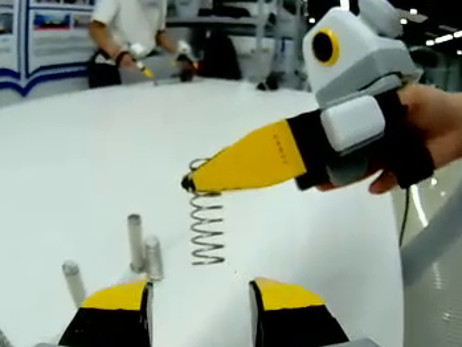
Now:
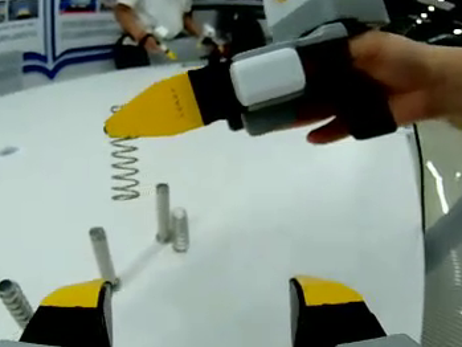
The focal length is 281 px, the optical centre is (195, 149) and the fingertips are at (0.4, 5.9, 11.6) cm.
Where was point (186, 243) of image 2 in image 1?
[160, 272]
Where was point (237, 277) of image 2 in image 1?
[212, 303]
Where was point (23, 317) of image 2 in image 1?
out of view
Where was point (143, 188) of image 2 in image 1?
[116, 216]
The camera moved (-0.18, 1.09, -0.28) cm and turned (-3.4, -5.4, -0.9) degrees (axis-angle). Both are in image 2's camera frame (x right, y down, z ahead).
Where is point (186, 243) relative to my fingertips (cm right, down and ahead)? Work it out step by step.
Match in image 1: (160, 272)
Lens distortion: too large to triangulate
Depth by eye ≈ 24.7 cm
Right of the camera ≈ -0.9 cm
Down from the camera ≈ 8.6 cm
Offset = (right, down, depth) − fingertips = (-0.9, 8.6, 24.7) − (0.4, 5.9, 11.6) = (-1.3, 2.7, 13.1) cm
Between the fingers? no
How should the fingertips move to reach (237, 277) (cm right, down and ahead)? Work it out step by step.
Match in image 1: (212, 303)
Lens distortion: too large to triangulate
Depth by eye ≈ 21.4 cm
Right of the camera ≈ 3.5 cm
Down from the camera ≈ 10.6 cm
Offset = (right, down, depth) − fingertips = (3.5, 10.6, 21.4) − (0.4, 5.9, 11.6) = (3.1, 4.7, 9.8) cm
Between the fingers? no
